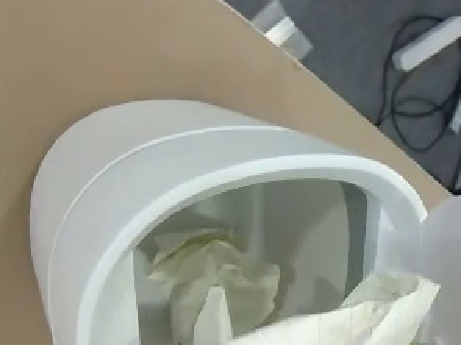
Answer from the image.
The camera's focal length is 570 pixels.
I want to know how far the white bin at column 92, row 279 is from the camera. Use mm. No need to be exact.
142
What's the depth to the point at column 458, row 14? Use mm. No need to be exact.
1476
Please determine how far apart the white bin at column 92, row 279 and the point at column 425, row 78 are. Use mm. No need to be exact.
1480
Say how far the point at column 25, row 52 is from the point at column 454, row 102. Use mm. No need to be exact.
1499
Looking at this photo, what's the depth of the point at column 153, row 92? Use mm. No need to be exact.
279
What is the direct line distance between the point at column 458, row 14 and the point at column 50, row 297? Use mm. No need to be exact.
1552
